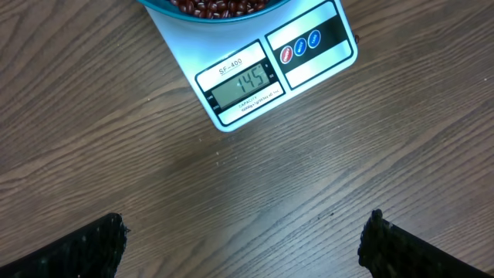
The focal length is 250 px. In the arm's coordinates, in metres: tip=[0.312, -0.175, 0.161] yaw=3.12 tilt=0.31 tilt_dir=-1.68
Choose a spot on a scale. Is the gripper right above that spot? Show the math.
Scale: pixel (252, 61)
Spot straight below the gripper: (242, 148)
Error right in the image ≈ 0.008 m
Error up in the image ≈ 0.085 m
Image right, in the arm's axes = (cos(yaw), sin(yaw)) = (cos(3.12), sin(3.12)) = (-1.000, 0.022)
Image up, in the arm's axes = (-sin(yaw), cos(yaw)) = (-0.022, -1.000)
Move = error right · image right + error up · image up = 0.008 · (-1.000, 0.022) + 0.085 · (-0.022, -1.000) = (-0.010, -0.085) m
New position = tip + move = (0.312, -0.175) + (-0.010, -0.085) = (0.302, -0.260) m
Distance to move = √((-0.010)² + (-0.085)²) = 0.086 m
Lined up (within 0.02 m)? 0.086 ≥ 0.02, so no
